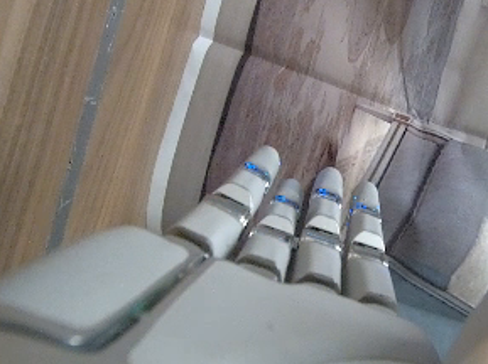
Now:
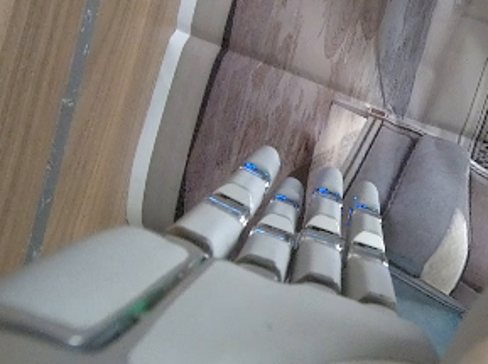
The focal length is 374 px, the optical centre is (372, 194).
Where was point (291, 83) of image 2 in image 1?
[313, 88]
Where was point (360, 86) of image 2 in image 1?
[384, 91]
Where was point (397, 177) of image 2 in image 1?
[423, 184]
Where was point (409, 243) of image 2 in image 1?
[435, 253]
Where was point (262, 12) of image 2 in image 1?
[285, 17]
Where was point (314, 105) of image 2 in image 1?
[337, 110]
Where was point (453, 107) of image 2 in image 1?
[480, 111]
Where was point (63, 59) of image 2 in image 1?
[86, 55]
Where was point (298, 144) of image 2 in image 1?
[320, 149]
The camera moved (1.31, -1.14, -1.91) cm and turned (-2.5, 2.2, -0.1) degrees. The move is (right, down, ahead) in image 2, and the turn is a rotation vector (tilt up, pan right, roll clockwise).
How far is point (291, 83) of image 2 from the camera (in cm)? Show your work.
Same point in image 1: (313, 88)
Lens distortion: small, but non-square pixels can throw off triangulation
Estimated depth ≈ 47.1 cm
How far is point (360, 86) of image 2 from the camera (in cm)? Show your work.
Same point in image 1: (384, 91)
Lens distortion: small, but non-square pixels can throw off triangulation
Estimated depth ≈ 49.8 cm
